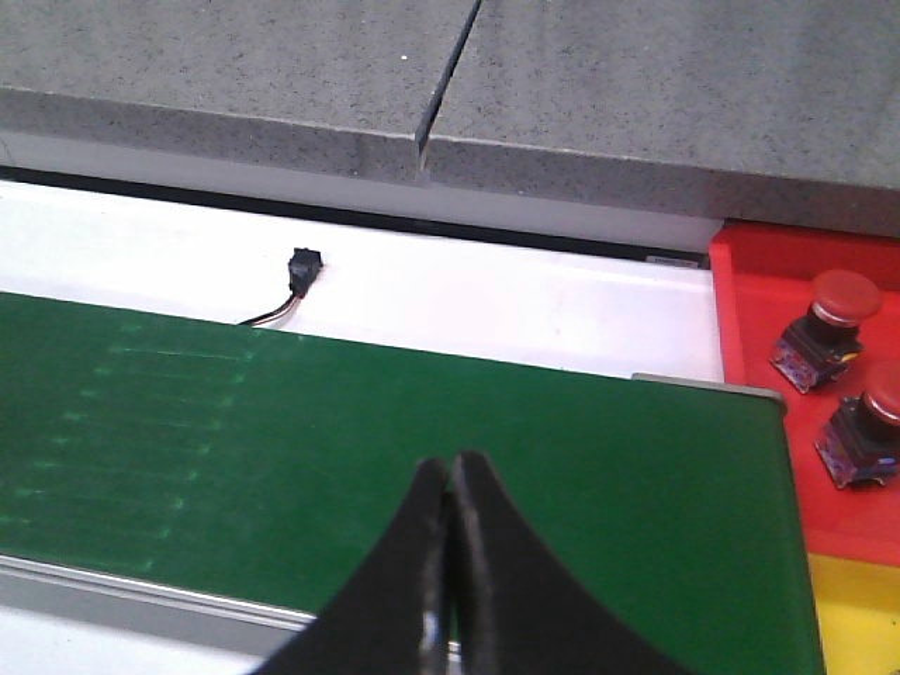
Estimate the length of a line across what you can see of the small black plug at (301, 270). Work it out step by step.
Actual size ≈ 3.7 cm
Endpoints: (292, 293), (311, 250)
Size in pixels = sqrt((311 - 292)^2 + (293 - 250)^2) = 47 px
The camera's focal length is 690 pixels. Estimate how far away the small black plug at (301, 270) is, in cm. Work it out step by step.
Depth = focal length * actual size / size in pixels = 690 * 3.7 / 47 = 54.3 cm
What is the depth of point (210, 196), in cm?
59.0
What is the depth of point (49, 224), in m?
0.568
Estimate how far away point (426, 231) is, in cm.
56.3
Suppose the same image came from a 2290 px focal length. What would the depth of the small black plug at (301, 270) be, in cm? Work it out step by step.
Depth = focal length * actual size / size in pixels = 2290 * 3.7 / 47 = 180.3 cm
